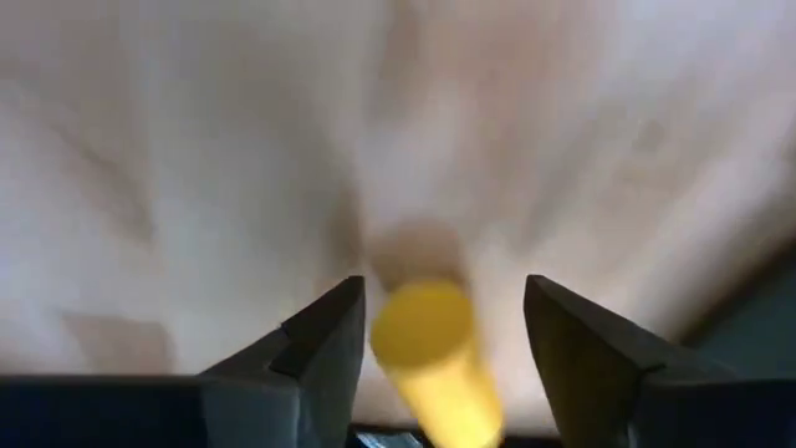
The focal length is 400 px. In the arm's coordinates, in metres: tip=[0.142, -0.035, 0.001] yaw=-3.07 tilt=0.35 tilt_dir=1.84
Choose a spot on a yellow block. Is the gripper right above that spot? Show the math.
Yellow block: pixel (428, 342)
Going straight down, the gripper lands at: (442, 295)
Gap right in the picture ≈ -0.004 m
Gap up in the picture ≈ -0.006 m
Picture right, in the arm's axes = (cos(yaw), sin(yaw)) = (cos(-3.07), sin(-3.07)) = (-0.997, -0.072)
Picture up, in the arm's axes = (-sin(yaw), cos(yaw)) = (0.072, -0.997)
Move = gap right × picture right + gap up × picture up = -0.004 × (-0.997, -0.072) + (-0.006) × (0.072, -0.997) = (0.004, 0.006) m
Target = tip + move = (0.142, -0.035) + (0.004, 0.006) = (0.146, -0.029) m
Distance to move = √(0.004² + 0.006²) = 0.007 m
Lined up (within 0.02 m)? 0.007 < 0.02, so yes
